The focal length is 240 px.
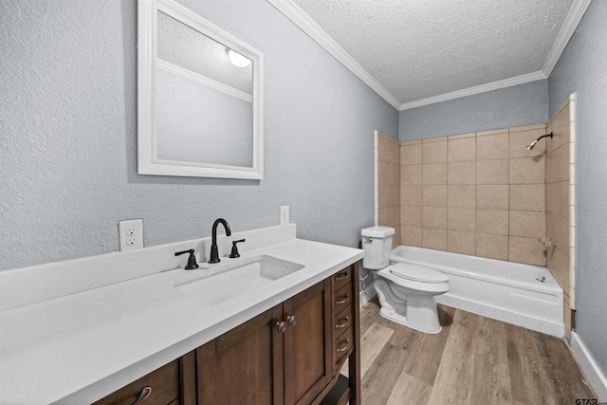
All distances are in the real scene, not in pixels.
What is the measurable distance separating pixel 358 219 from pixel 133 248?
1874mm

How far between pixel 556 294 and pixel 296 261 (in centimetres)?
231

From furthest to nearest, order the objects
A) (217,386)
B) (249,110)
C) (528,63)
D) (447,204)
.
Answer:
(447,204)
(528,63)
(249,110)
(217,386)

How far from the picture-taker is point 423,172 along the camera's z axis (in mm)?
3141

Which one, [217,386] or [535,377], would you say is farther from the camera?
[535,377]

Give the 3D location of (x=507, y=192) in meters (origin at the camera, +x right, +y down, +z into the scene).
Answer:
(2.25, -0.11, 2.63)

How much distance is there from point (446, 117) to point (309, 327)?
121 inches

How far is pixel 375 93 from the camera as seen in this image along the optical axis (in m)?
2.68

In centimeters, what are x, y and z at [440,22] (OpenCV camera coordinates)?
(96, -127, 168)

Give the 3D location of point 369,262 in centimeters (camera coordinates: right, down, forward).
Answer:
(65, 58, 234)

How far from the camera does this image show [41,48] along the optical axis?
0.73 meters

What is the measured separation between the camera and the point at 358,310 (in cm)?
125

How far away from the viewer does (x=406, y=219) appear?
329 cm

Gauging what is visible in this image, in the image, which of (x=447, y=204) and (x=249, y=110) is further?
(x=447, y=204)

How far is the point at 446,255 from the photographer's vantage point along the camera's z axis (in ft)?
9.64

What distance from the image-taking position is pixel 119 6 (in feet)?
2.86

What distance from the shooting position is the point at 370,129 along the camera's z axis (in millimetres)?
2578

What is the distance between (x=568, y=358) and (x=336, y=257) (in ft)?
6.40

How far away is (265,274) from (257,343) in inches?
19.0

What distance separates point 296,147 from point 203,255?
2.96ft

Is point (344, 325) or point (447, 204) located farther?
point (447, 204)

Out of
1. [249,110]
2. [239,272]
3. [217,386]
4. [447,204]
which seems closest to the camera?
[217,386]

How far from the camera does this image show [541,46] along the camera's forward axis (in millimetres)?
1964
